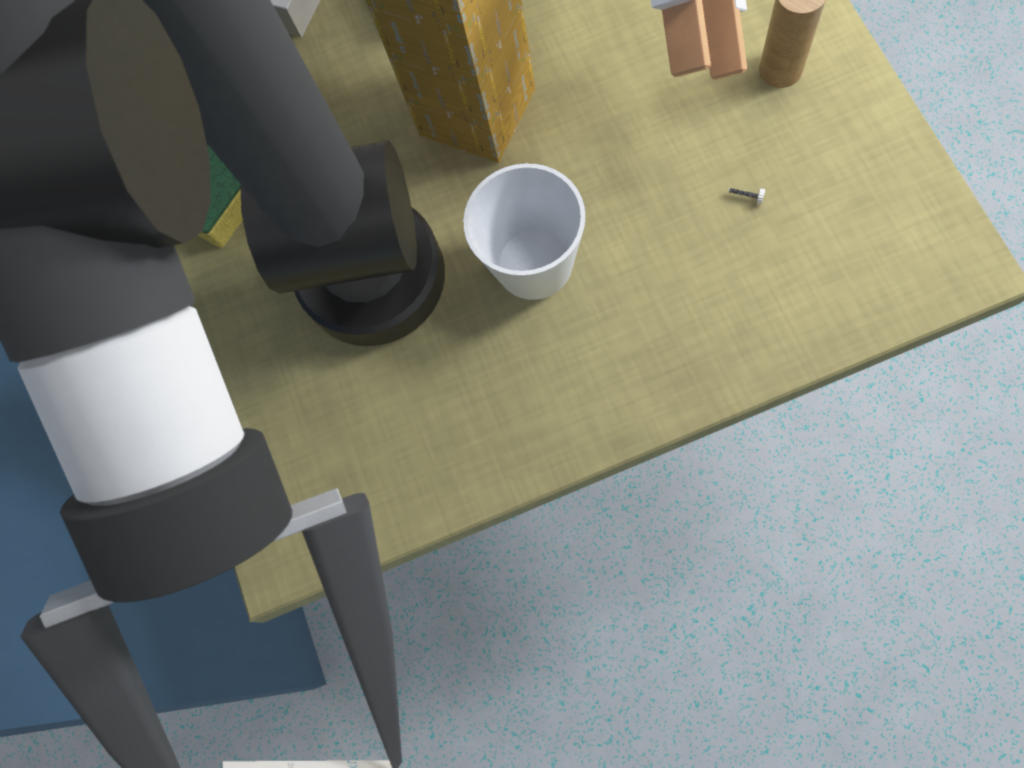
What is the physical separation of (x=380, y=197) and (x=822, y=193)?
342 millimetres

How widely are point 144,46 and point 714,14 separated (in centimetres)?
38.5

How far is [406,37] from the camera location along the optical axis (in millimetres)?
603

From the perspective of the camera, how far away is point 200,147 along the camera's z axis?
13.64 inches

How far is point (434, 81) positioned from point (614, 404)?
26.6 centimetres

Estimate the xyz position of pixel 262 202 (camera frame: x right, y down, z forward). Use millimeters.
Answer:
(-145, -105, 522)

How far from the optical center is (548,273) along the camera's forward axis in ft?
2.033

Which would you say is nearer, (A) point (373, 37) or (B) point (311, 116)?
(B) point (311, 116)

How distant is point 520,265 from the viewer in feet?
2.271

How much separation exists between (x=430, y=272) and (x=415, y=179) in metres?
0.105

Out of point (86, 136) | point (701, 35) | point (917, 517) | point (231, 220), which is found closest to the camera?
point (86, 136)

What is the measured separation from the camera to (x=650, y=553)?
1.262m

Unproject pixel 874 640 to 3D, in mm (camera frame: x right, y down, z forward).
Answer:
(482, 341, 1198)

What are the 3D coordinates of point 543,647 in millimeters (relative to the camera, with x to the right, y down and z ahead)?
(44, 364, 1244)

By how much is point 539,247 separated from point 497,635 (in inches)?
28.53

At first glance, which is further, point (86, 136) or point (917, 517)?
point (917, 517)

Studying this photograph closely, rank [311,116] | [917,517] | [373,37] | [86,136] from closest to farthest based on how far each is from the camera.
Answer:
[86,136] → [311,116] → [373,37] → [917,517]

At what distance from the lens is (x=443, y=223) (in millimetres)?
714

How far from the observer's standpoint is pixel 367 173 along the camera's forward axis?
0.564 m

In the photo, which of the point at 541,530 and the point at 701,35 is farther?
the point at 541,530

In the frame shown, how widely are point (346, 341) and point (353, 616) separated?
343 millimetres

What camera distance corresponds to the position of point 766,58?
69.2 cm

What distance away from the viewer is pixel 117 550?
316 mm
